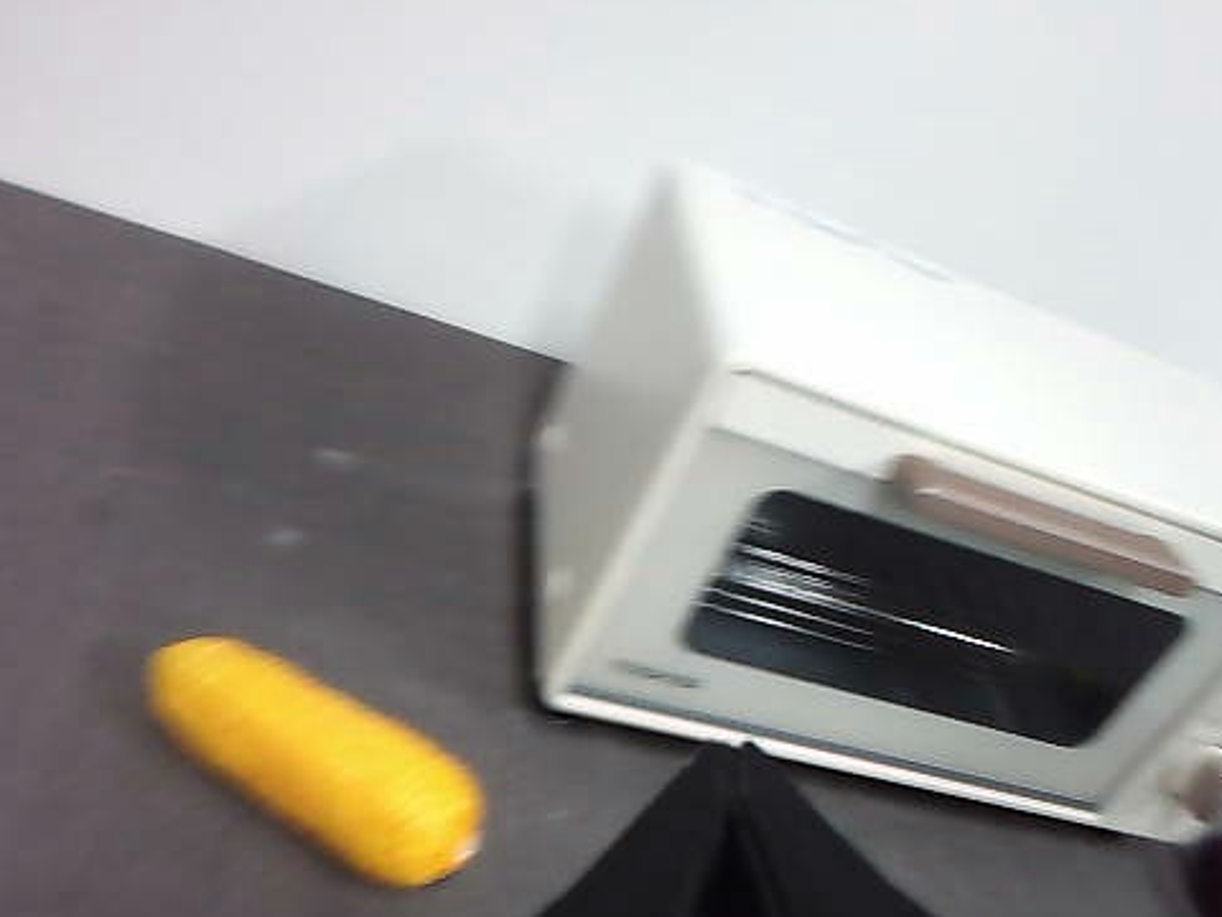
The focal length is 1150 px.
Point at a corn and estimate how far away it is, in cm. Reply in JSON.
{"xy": [350, 775], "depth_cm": 39.7}
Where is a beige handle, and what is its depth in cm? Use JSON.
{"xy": [945, 495], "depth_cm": 41.7}
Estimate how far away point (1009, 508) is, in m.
0.43
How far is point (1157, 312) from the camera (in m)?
0.88
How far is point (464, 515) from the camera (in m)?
0.61
